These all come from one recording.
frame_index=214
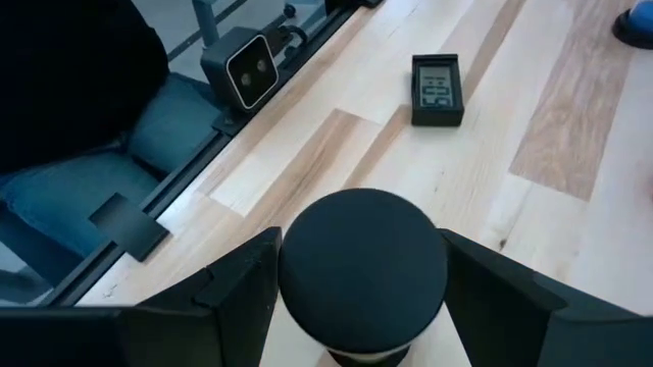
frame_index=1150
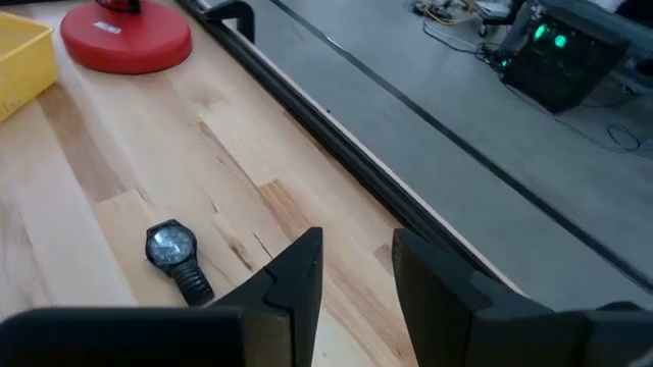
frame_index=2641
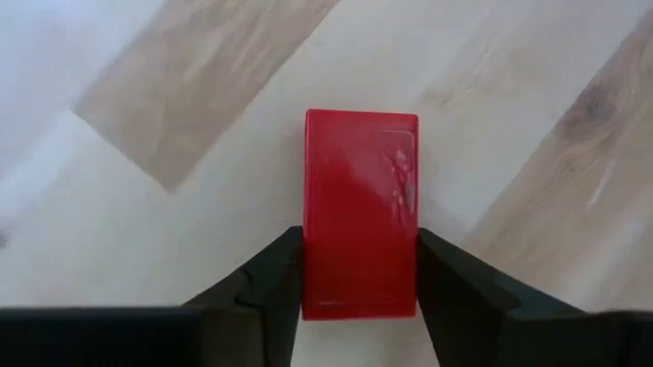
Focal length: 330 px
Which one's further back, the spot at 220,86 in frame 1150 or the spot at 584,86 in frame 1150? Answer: the spot at 584,86 in frame 1150
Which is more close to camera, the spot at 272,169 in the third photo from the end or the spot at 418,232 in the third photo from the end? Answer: the spot at 418,232 in the third photo from the end
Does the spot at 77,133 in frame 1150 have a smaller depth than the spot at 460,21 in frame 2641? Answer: no
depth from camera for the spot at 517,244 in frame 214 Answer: 18.6 centimetres
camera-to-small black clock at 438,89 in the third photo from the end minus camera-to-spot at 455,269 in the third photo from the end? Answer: 15.4 centimetres
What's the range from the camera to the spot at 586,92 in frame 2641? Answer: 11.3 centimetres
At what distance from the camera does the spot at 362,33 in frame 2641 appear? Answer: 11.2 centimetres
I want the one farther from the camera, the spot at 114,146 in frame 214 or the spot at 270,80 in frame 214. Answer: the spot at 114,146 in frame 214
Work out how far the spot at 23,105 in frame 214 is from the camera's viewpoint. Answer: 40.0 centimetres
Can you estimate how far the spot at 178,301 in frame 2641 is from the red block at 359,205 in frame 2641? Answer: 6.8 centimetres
